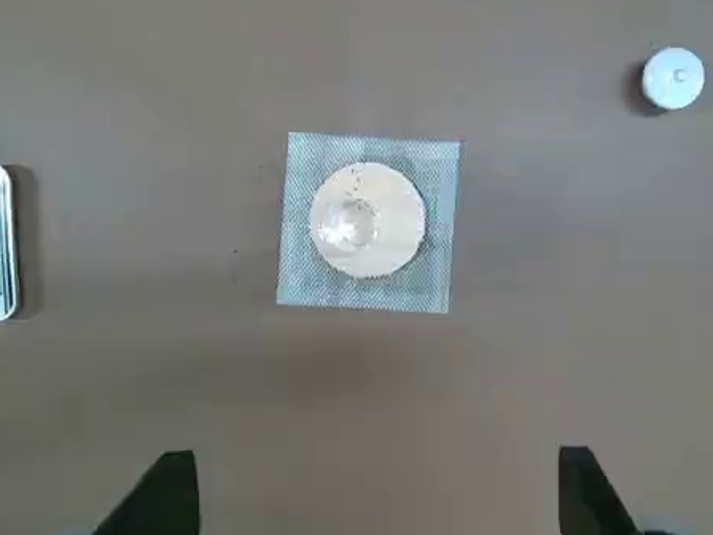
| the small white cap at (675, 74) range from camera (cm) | 52.6 |
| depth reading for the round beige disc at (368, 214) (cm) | 44.0 |
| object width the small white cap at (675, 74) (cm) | 5.1 |
